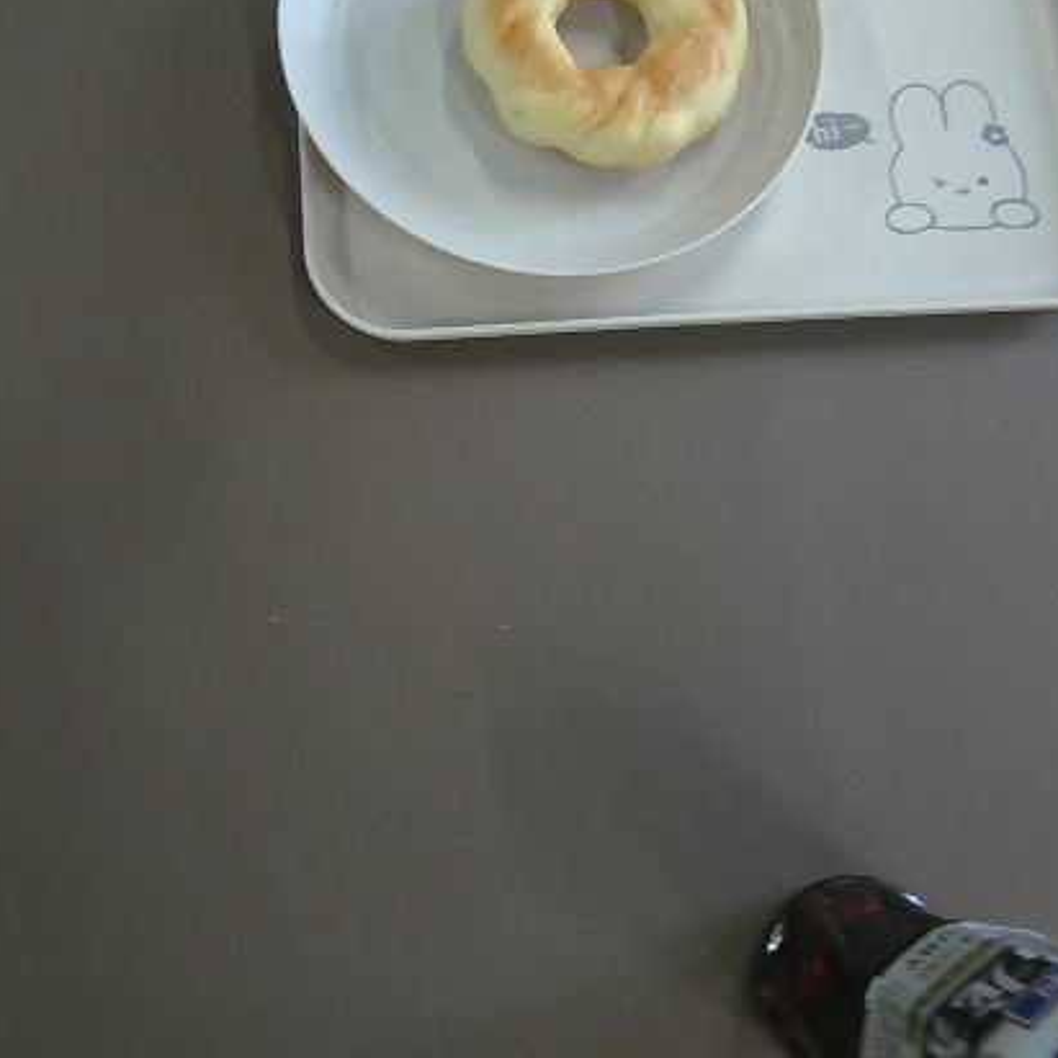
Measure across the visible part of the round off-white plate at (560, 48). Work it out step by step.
Actual size ~ 19.8 cm
Edge pixels: (281, 48), (819, 48)
Apparent size = 819 - 281 = 538 px
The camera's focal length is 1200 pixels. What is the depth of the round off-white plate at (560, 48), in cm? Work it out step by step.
Distance = focal length * actual size / apparent size = 1200 * 19.8 / 538 = 44.2 cm
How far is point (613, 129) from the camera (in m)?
0.42
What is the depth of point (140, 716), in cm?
39.6
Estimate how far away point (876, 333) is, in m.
0.44
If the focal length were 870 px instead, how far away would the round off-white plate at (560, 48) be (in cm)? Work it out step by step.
Distance = focal length * actual size / apparent size = 870 * 19.8 / 538 = 32.0 cm
